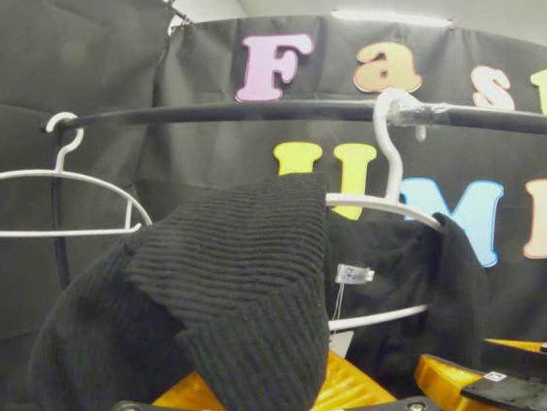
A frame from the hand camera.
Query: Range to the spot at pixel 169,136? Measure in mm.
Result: roughly 1088 mm
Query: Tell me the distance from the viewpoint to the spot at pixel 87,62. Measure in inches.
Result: roughly 34.4 in
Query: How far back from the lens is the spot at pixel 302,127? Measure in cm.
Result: roughly 92.6 cm
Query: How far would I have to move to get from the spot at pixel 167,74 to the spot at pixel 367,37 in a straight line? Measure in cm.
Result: roughly 84.6 cm
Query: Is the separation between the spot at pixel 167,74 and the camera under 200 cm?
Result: yes
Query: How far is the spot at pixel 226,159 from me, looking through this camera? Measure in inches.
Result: roughly 39.4 in
